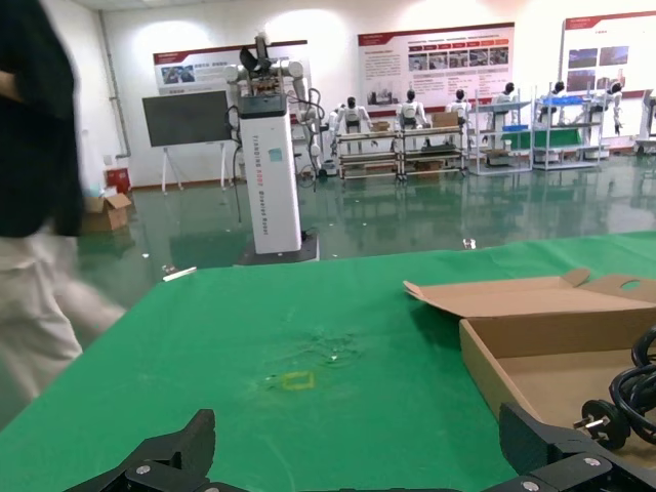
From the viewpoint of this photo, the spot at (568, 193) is 447 cm away.
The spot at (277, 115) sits 267 cm from the camera.
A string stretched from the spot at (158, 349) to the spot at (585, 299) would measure 60 cm.
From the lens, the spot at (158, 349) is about 57 cm away.
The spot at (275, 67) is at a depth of 275 cm.
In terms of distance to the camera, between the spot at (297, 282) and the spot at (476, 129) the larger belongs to the spot at (476, 129).
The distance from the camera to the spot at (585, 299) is 54 cm.
